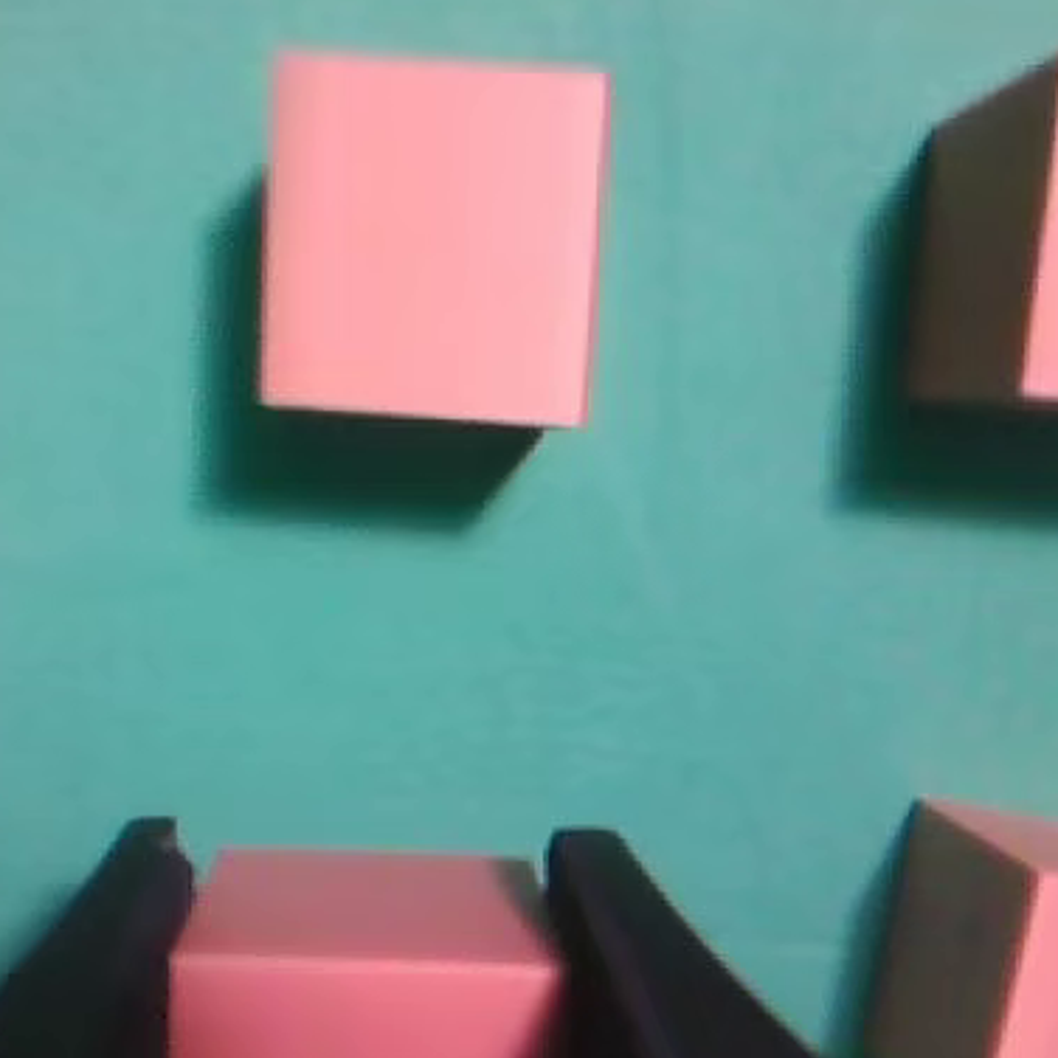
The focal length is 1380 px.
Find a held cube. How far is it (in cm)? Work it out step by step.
Pixel: (361, 1042)
Edges: (167, 1046), (555, 1046)
Size in the image = 555 - 167 = 388 px
Actual size ≈ 2.9 cm
Depth = focal length · actual size / size in the image = 1380 · 2.9 / 388 = 10.3 cm
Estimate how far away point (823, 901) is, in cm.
17.7
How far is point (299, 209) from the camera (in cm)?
13.7
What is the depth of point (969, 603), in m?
0.173
